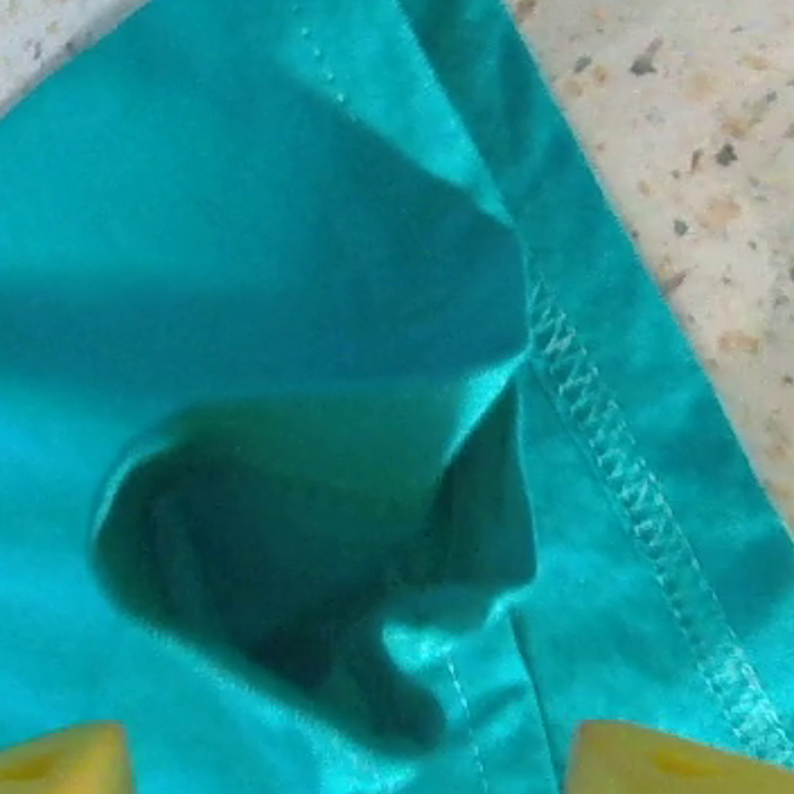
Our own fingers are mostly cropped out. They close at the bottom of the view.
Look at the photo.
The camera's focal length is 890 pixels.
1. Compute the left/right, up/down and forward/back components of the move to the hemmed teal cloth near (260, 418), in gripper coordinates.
Measured from the fingertips in the end effector's frame, the hemmed teal cloth near (260, 418) lies 0.011 metres to the left, 0.025 metres up and 0.035 metres forward.
